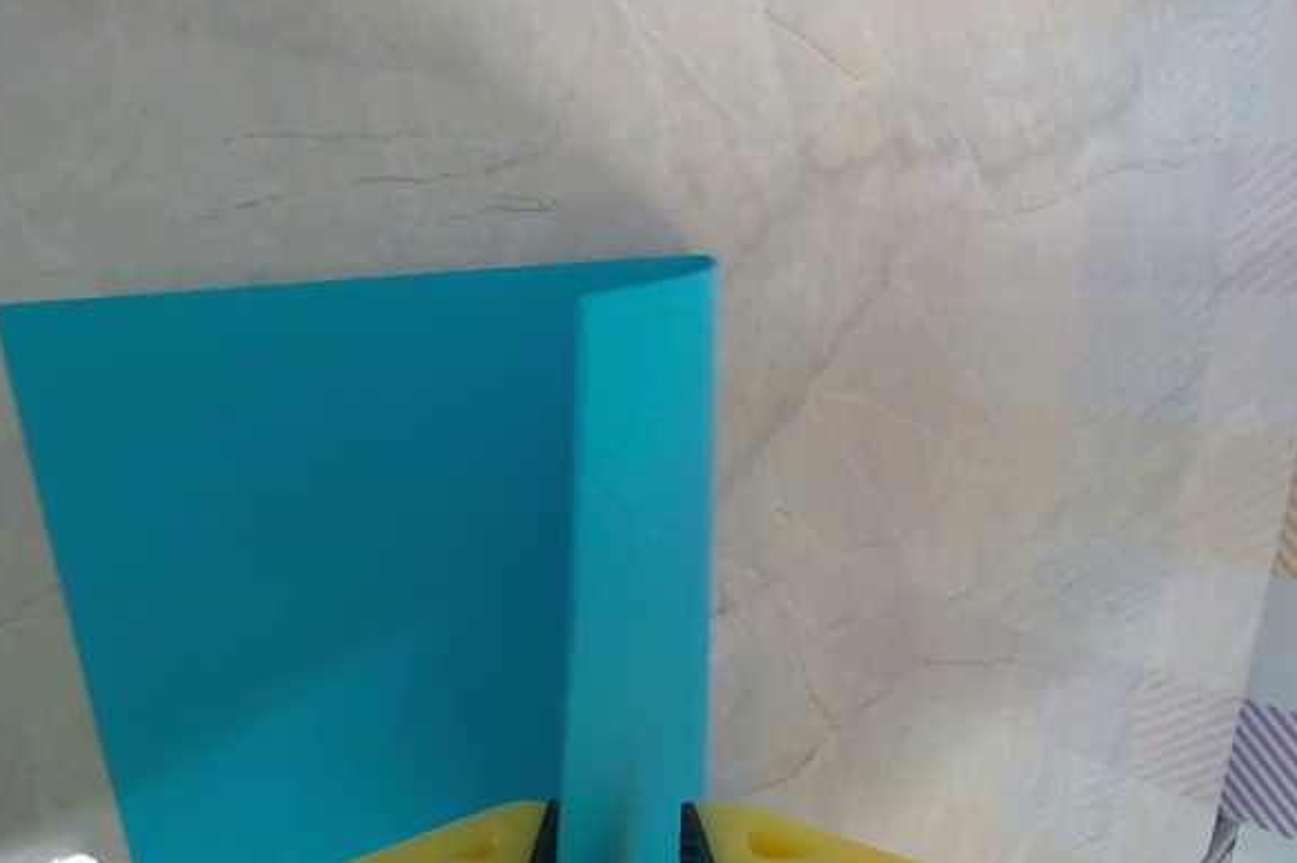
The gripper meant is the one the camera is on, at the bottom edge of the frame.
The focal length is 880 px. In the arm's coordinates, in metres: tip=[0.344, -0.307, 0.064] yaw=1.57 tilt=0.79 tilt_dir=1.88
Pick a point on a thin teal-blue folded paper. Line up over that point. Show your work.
Thin teal-blue folded paper: pixel (319, 581)
Spot straight below the gripper: (416, 719)
Offset right in the image ≈ -0.013 m
Offset up in the image ≈ 0.023 m
Image right, in the arm's axes = (cos(yaw), sin(yaw)) = (cos(1.57), sin(1.57)) = (0.001, 1.000)
Image up, in the arm's axes = (-sin(yaw), cos(yaw)) = (-1.000, 0.001)
Move = offset right × image right + offset up × image up = -0.013 × (0.001, 1.000) + 0.023 × (-1.000, 0.001) = (-0.023, -0.013) m
Target = tip + move = (0.344, -0.307) + (-0.023, -0.013) = (0.321, -0.320) m
Length of the move = √((-0.023)² + (-0.013)²) = 0.026 m
Already lined up (within 0.02 m)? 0.026 ≥ 0.02, so no
